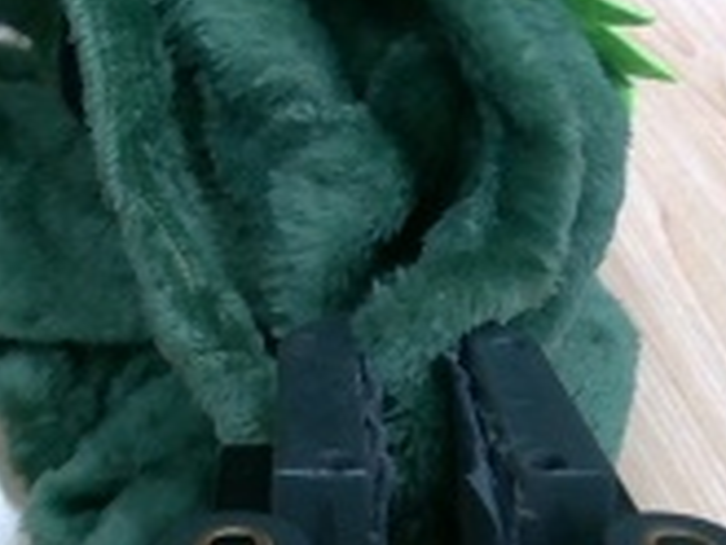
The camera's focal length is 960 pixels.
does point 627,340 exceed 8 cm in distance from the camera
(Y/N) Y
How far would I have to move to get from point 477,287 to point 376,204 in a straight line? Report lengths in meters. approx 0.02 m
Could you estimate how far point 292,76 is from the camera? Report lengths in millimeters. About 113 mm from the camera.
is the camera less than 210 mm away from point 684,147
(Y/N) N
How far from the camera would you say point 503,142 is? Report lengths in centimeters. Depth: 10 cm.
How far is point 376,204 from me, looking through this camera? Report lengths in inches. Somewhere near 4 in.
